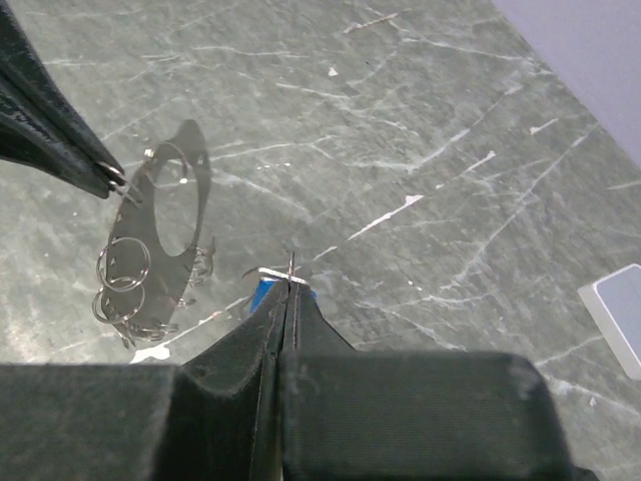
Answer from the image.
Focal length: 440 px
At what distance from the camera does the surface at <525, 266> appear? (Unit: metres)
Looks like 0.461 metres.
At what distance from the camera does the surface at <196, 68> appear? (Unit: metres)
Looks like 0.475 metres.
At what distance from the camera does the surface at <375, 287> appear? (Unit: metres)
Looks like 0.424 metres.
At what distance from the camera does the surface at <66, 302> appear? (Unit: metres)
Looks like 0.370 metres.
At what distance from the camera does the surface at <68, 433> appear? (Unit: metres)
Looks like 0.030 metres.
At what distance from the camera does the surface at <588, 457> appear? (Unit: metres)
Looks like 0.404 metres.
